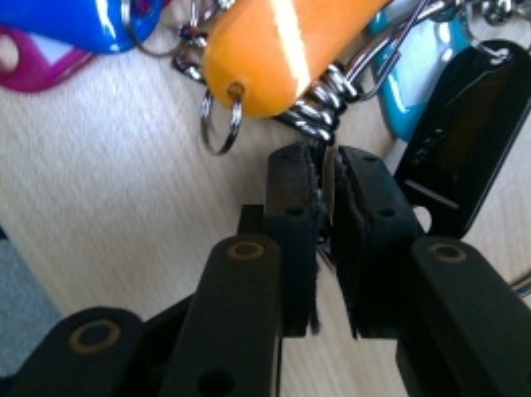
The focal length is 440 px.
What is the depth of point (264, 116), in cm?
9.5
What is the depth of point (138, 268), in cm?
11.3
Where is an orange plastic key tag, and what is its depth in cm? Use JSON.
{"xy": [309, 5], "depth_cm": 8.5}
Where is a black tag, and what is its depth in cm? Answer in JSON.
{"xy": [483, 96], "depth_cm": 10.2}
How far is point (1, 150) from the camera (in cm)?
9.9
